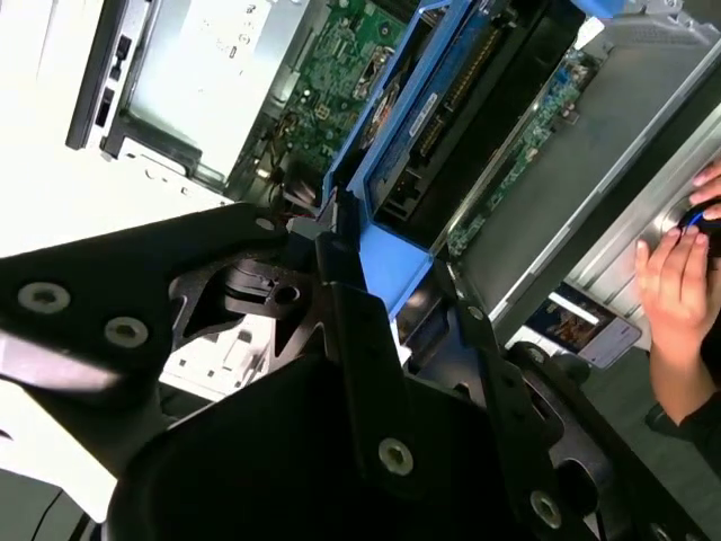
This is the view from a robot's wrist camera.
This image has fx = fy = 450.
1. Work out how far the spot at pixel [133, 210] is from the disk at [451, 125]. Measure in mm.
450 millimetres
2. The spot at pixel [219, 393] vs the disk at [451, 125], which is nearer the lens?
the disk at [451, 125]
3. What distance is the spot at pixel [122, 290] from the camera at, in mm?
71 millimetres
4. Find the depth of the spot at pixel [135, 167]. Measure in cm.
29.7 centimetres
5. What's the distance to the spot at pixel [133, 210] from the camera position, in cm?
49.2 centimetres
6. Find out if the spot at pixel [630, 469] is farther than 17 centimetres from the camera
no
